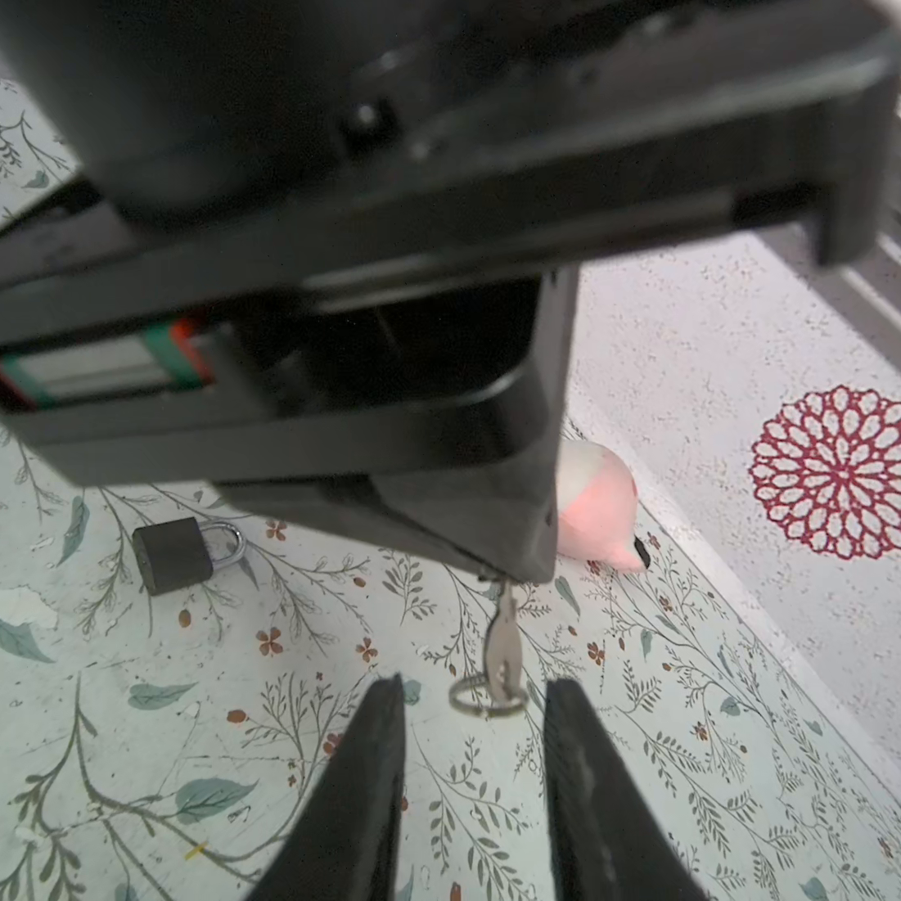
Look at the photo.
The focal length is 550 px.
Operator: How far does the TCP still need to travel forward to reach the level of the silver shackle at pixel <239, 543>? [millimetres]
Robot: Roughly 174 millimetres.
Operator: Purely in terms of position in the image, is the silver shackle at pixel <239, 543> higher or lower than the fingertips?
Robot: In the image, the silver shackle at pixel <239, 543> appears higher than the fingertips.
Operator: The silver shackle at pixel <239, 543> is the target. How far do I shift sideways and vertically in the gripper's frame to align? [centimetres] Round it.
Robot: Move 13 centimetres left and 11 centimetres down.
